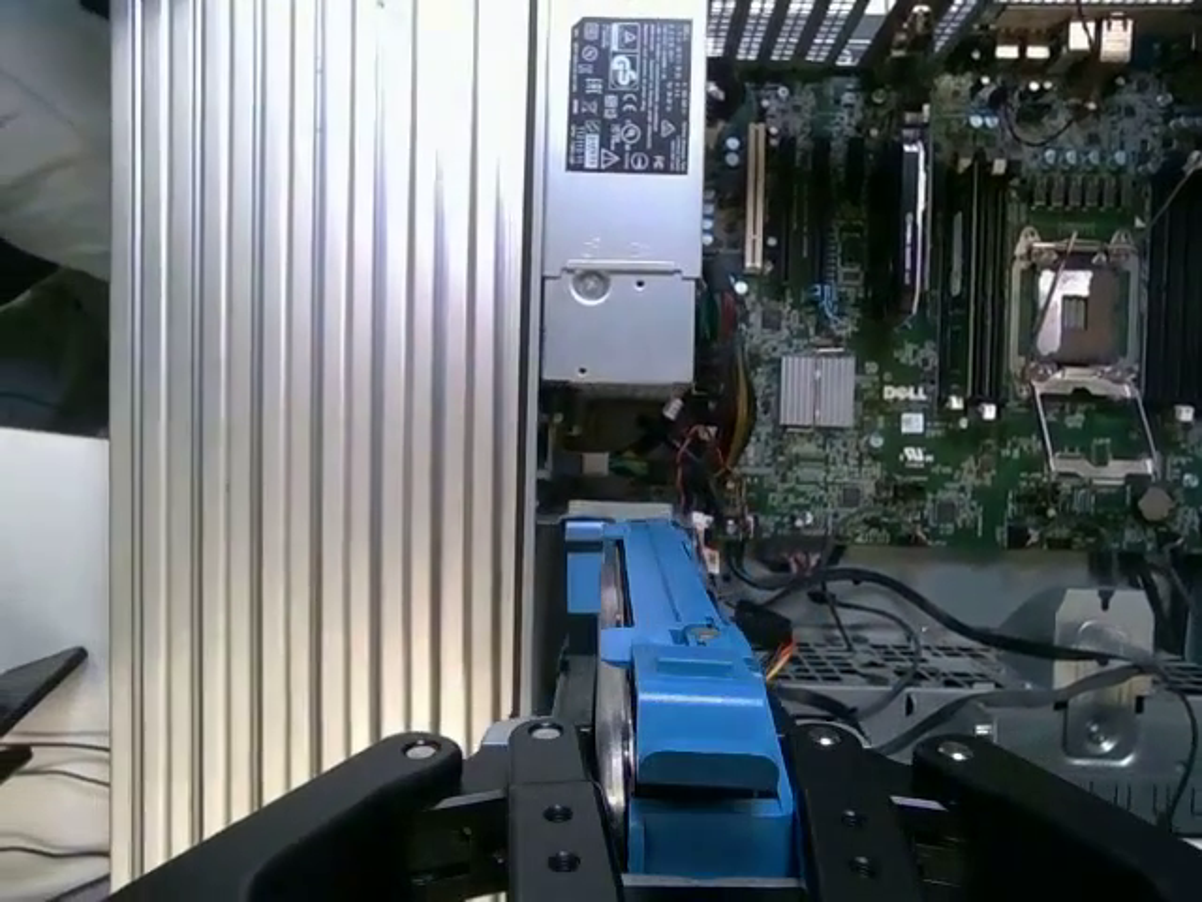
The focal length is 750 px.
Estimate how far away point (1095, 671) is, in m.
0.364
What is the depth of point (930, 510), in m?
0.452
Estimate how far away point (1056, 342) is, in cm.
44.6
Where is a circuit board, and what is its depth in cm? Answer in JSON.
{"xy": [915, 465], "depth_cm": 45.1}
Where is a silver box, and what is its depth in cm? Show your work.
Pixel: (624, 186)
Endpoints: (544, 193), (700, 196)
Span in pixels = √((700 - 544)² + (196 - 193)²) = 156 px
Physical span ≈ 6.4 cm
Distance = focal length · physical span / span in pixels = 750 · 6.4 / 156 = 30.8 cm
